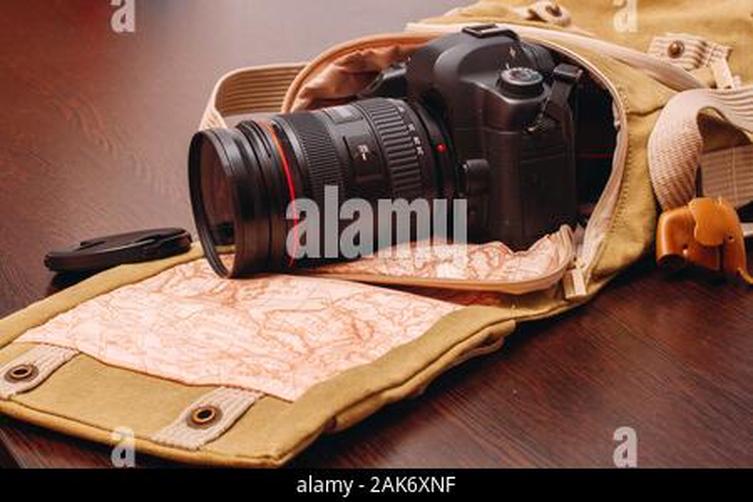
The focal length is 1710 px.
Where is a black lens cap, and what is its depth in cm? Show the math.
Pixel: (119, 250)
Edge pixels: (46, 263), (189, 238)
Span in pixels = √((189 − 46)² + (263 − 238)²) = 145 px
Real span ≈ 8.2 cm
Depth = focal length × real span ÷ span in pixels = 1710 × 8.2 ÷ 145 = 96.7 cm
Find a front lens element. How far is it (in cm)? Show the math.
Pixel: (213, 201)
Edge pixels: (203, 133), (223, 275)
Span in pixels = √((223 − 203)² + (275 − 133)²) = 143 px
Real span ≈ 8.0 cm
Depth = focal length × real span ÷ span in pixels = 1710 × 8.0 ÷ 143 = 95.7 cm
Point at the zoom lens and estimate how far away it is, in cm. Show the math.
Pixel: (307, 169)
Edge pixels: (196, 213), (440, 133)
Span in pixels = √((440 − 196)² + (213 − 133)²) = 257 px
Real span ≈ 14.1 cm
Depth = focal length × real span ÷ span in pixels = 1710 × 14.1 ÷ 257 = 93.8 cm
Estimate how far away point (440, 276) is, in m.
0.917
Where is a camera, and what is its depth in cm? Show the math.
Pixel: (400, 153)
Edge pixels: (193, 199), (574, 109)
Span in pixels = √((574 − 193)² + (199 − 109)²) = 391 px
Real span ≈ 21.7 cm
Depth = focal length × real span ÷ span in pixels = 1710 × 21.7 ÷ 391 = 94.9 cm
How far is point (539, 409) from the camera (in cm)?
81.9
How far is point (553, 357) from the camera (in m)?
0.869
